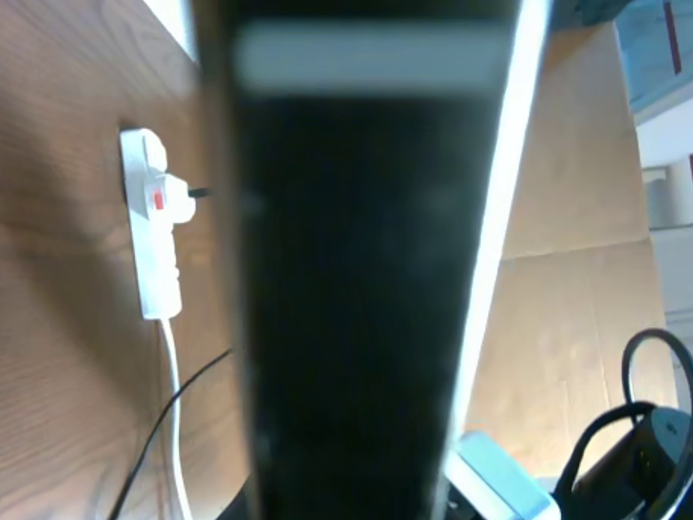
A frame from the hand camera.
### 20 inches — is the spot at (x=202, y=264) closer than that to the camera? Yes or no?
no

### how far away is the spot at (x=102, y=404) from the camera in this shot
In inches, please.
Around 17.0 inches.

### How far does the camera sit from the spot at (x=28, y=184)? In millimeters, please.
370 millimeters from the camera.

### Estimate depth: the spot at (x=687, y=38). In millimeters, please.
Close to 2981 millimeters.

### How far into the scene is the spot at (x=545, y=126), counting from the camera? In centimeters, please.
Approximately 92.8 centimeters.

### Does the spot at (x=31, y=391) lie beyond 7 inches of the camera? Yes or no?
yes

